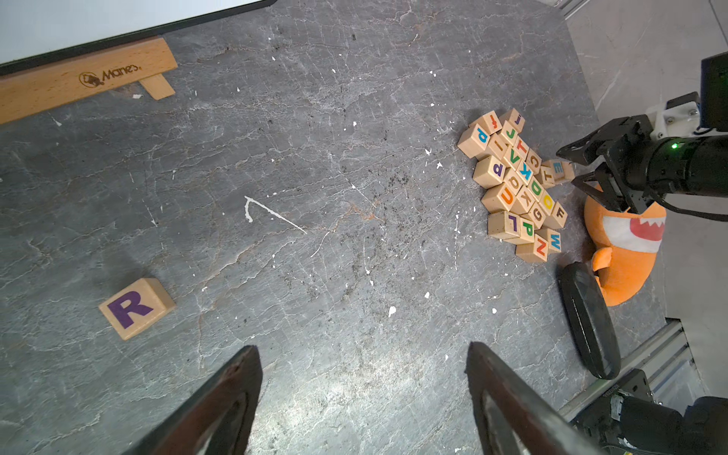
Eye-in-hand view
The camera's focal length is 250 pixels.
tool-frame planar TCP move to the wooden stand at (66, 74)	left by 8 in and up by 4 in
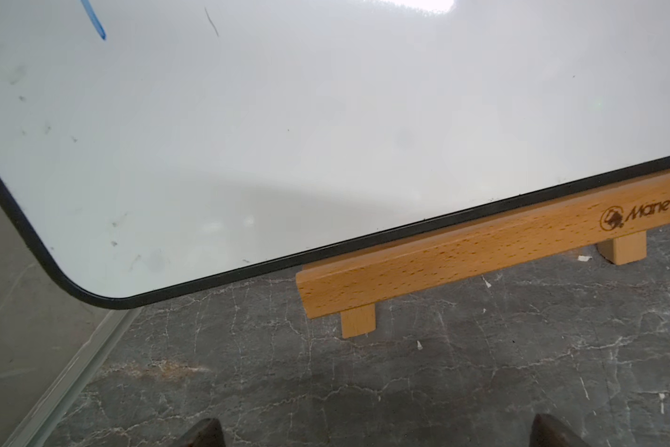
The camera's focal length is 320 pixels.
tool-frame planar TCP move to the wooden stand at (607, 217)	right by 4 in and up by 2 in
